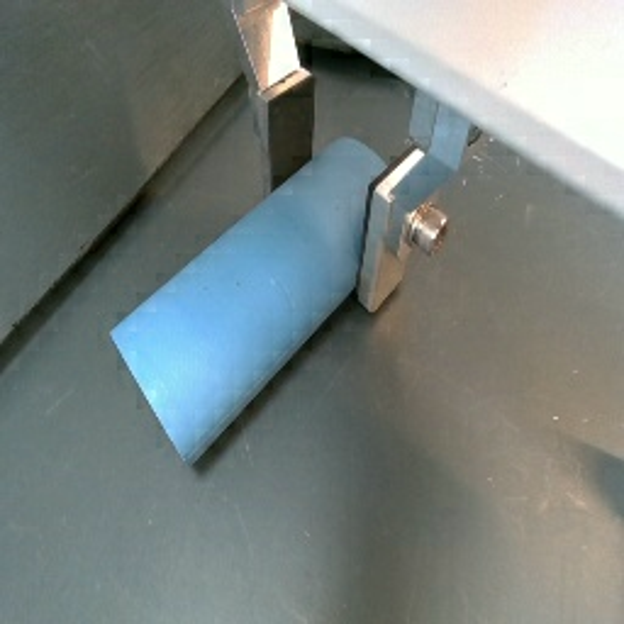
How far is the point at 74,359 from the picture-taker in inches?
5.64

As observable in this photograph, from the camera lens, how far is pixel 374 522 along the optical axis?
10.7cm

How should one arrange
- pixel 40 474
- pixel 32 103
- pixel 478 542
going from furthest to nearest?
pixel 32 103
pixel 40 474
pixel 478 542

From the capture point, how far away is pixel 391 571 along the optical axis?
10.1 cm

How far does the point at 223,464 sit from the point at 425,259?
0.096 m

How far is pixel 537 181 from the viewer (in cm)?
16.8

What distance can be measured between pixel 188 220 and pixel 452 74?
0.135 meters

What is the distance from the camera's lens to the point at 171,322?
12.1 cm

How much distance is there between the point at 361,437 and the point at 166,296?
72 millimetres

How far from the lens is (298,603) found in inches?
3.90

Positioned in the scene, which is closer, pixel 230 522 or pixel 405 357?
pixel 230 522

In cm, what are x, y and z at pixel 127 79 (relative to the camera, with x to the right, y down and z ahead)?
(-8.4, -8.4, 17.9)

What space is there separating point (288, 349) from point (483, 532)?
73mm

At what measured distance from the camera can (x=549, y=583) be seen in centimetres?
9.6

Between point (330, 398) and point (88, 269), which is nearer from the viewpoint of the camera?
point (330, 398)

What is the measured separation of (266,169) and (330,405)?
0.274 ft

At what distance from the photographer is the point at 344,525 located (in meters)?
0.107

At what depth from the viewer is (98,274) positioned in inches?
6.45

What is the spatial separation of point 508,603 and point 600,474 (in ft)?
0.134

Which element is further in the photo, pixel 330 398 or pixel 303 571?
pixel 330 398

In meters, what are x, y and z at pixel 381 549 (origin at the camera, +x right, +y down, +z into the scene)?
(0.021, 0.048, 0.103)

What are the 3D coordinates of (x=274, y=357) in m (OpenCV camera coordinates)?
(-0.010, 0.011, 0.132)

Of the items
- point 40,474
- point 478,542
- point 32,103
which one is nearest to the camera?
point 478,542
